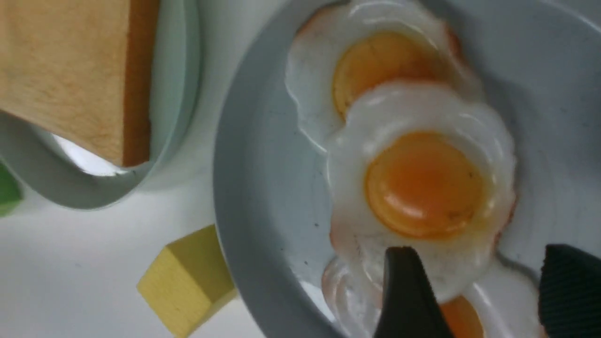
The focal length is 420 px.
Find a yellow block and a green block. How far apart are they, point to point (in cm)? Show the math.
Yellow block: at (188, 281), depth ~ 19.5 cm
Green block: at (6, 192), depth ~ 29.6 cm
Difference in the image plane ~ 15.9 cm
Depth difference = 29.6 - 19.5 = 10.1 cm
Straight-line distance = sqrt(difference in the image plane**2 + depth difference**2) = sqrt(15.9**2 + 10.1**2) = 18.8 cm
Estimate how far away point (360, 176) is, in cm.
16.9
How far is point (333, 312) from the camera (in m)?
0.199
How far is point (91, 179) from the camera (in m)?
0.261
